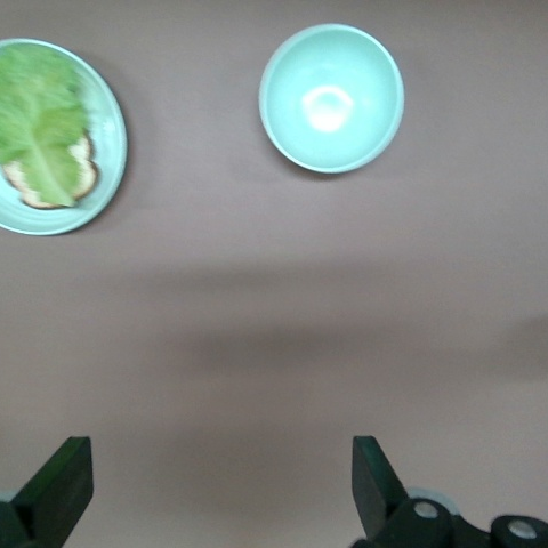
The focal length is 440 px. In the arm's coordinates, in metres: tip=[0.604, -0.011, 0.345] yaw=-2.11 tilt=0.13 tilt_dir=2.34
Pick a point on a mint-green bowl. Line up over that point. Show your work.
Mint-green bowl: at (332, 94)
Spot straight below the gripper: (252, 268)
Offset right in the picture ~ 0.089 m
Offset up in the picture ~ 0.187 m
Picture right, in the arm's axes = (cos(yaw), sin(yaw)) = (cos(-2.11), sin(-2.11)) = (-0.513, -0.858)
Picture up, in the arm's axes = (-sin(yaw), cos(yaw)) = (0.858, -0.513)
Move = offset right * picture right + offset up * picture up = 0.089 * (-0.513, -0.858) + 0.187 * (0.858, -0.513) = (0.115, -0.172) m
Target = tip + move = (0.604, -0.011) + (0.115, -0.172) = (0.719, -0.183) m
Distance to move = sqrt(0.115**2 + (-0.172)**2) = 0.207 m
Lined up before moving (within 0.02 m)? 0.207 >= 0.02, so no
